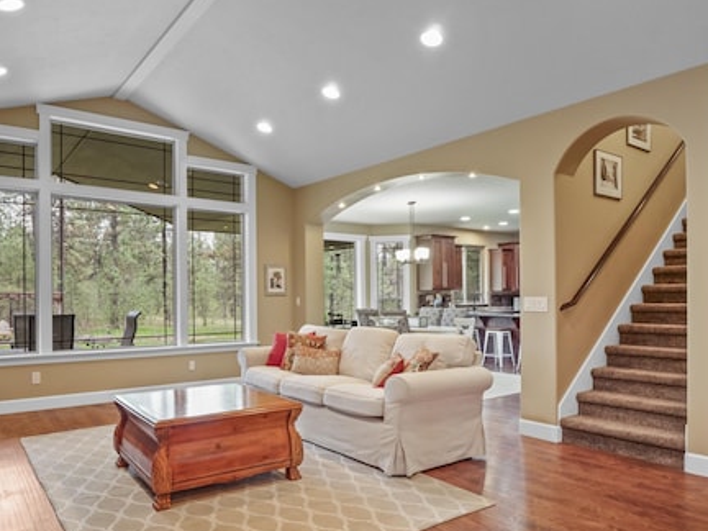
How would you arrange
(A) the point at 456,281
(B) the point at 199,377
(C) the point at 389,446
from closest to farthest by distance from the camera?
1. (C) the point at 389,446
2. (B) the point at 199,377
3. (A) the point at 456,281

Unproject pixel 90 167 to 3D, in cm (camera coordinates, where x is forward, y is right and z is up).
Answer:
(607, -302, 112)

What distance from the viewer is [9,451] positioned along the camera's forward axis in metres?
3.98

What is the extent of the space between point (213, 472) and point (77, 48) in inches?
147

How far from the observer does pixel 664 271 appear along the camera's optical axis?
18.1 ft

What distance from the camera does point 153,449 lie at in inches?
125

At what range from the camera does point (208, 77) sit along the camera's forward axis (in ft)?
17.9

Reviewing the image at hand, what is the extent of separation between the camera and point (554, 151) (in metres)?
4.70

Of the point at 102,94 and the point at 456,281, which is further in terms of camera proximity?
the point at 456,281

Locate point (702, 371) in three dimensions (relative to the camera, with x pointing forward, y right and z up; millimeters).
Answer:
(3919, 2332, -721)

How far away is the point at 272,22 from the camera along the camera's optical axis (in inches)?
178

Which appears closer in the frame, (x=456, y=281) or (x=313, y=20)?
(x=313, y=20)

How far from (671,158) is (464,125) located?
2.38 metres

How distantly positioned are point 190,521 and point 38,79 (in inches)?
170

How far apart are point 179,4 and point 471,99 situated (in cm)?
251

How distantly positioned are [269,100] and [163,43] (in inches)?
46.9

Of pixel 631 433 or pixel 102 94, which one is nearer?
pixel 631 433

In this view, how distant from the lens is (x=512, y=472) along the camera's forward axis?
378 cm

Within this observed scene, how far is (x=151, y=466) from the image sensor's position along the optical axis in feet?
10.0

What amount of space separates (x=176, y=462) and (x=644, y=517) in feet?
8.53

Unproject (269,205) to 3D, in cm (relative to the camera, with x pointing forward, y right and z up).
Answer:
(748, -118, 82)

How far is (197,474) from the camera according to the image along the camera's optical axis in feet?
10.2

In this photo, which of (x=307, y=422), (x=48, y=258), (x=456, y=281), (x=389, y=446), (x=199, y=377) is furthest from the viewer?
(x=456, y=281)
